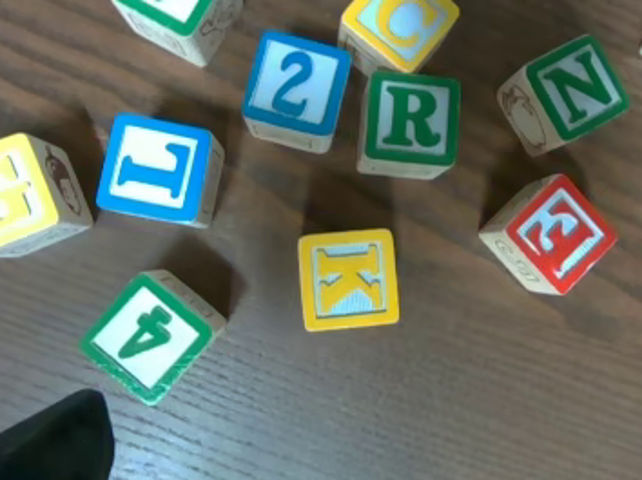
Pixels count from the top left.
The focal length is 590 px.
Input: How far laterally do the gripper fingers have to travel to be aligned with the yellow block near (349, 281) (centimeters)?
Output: Left: 0.9 centimeters.
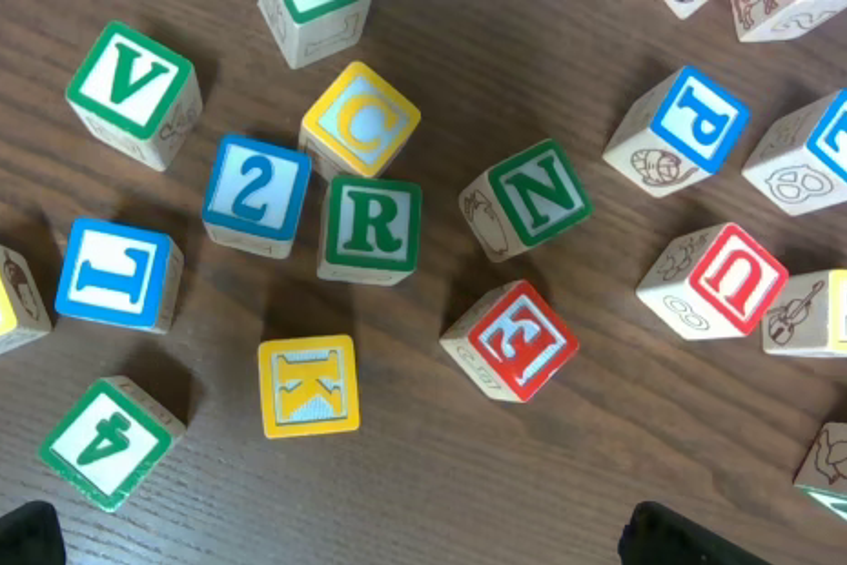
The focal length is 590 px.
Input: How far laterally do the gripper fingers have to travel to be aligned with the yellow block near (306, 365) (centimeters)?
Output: Left: 0.9 centimeters.
